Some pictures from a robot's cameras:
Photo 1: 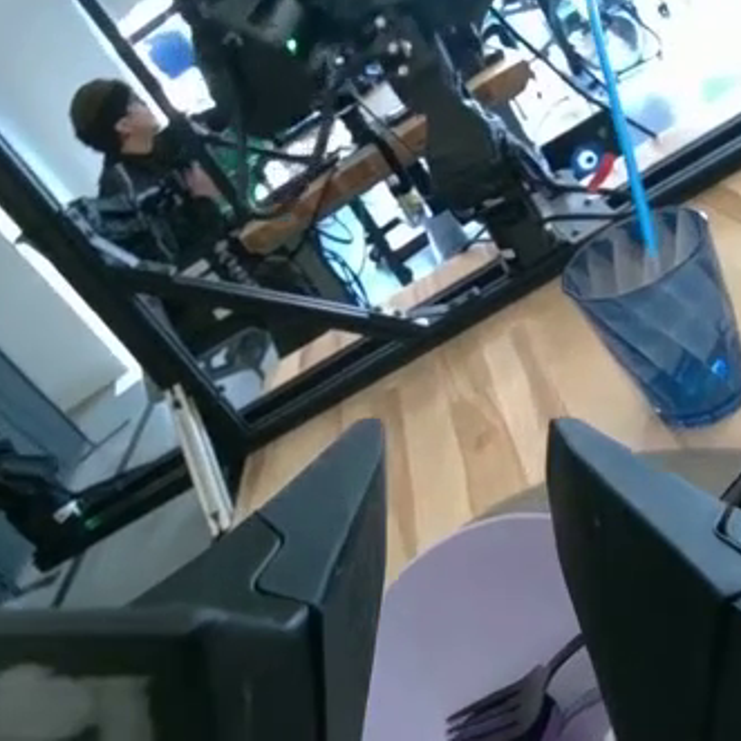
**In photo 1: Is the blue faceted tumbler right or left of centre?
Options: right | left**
right

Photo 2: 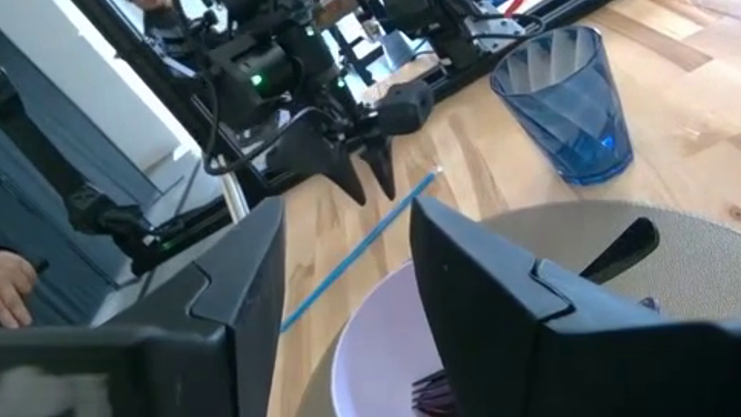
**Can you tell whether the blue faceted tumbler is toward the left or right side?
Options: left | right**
right

